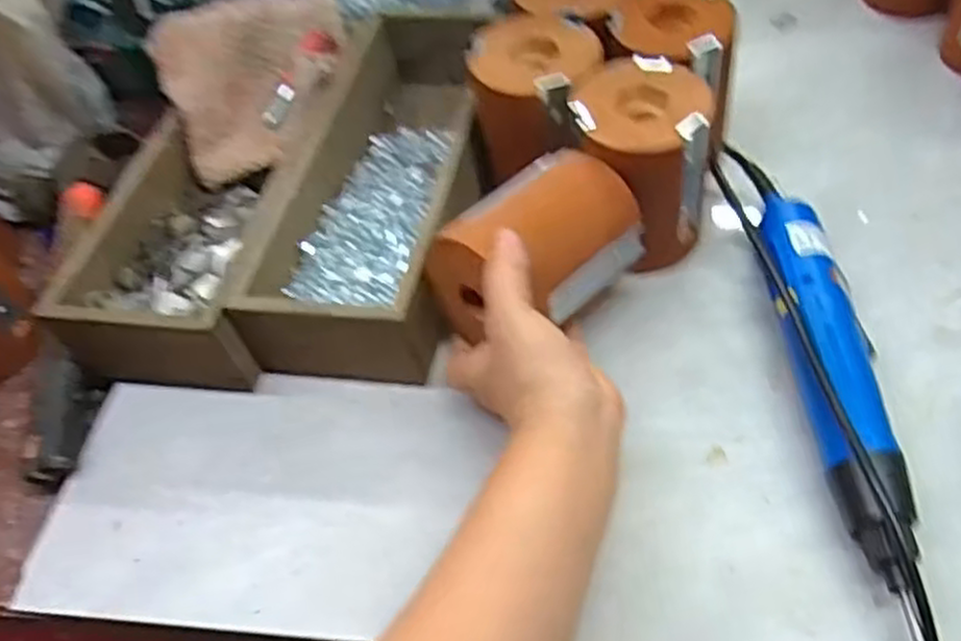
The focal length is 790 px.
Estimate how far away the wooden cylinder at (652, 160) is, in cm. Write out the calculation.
Edges: (647, 59), (647, 271)
True size ≈ 12.9 cm
Apparent size = 271 - 59 = 212 px
Distance from the camera = focal length × true size / apparent size = 790 × 12.9 / 212 = 48.1 cm
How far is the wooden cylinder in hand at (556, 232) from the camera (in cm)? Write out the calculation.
Edges: (444, 317), (628, 187)
True size ≈ 12.1 cm
Apparent size = √((628 - 444)² + (317 - 187)²) = 225 px
Distance from the camera = focal length × true size / apparent size = 790 × 12.1 / 225 = 42.5 cm
